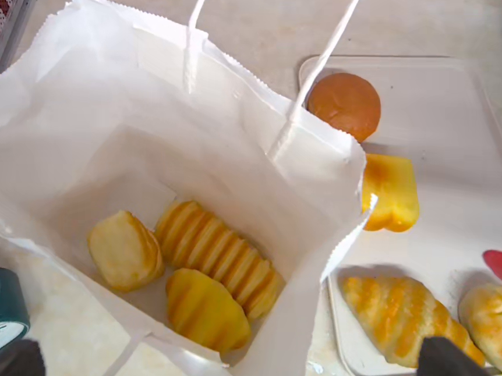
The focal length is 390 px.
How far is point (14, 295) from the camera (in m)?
0.366
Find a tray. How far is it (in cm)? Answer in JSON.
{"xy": [440, 130], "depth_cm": 53.7}
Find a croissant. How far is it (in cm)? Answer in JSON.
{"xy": [398, 311], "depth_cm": 39.1}
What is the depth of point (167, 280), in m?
0.397
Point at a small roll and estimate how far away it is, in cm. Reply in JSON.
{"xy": [498, 316], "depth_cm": 39.4}
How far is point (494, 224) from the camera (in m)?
0.485
